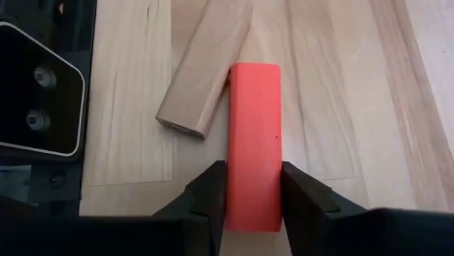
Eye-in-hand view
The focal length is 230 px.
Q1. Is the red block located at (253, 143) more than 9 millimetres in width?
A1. Yes.

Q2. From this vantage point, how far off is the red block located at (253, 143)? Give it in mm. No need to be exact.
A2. 97 millimetres.

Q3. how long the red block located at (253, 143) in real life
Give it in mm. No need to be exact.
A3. 72 millimetres.

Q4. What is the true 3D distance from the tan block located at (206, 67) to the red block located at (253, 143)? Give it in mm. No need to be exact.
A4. 39 millimetres.

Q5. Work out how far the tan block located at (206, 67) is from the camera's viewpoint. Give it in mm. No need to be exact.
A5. 102 millimetres.

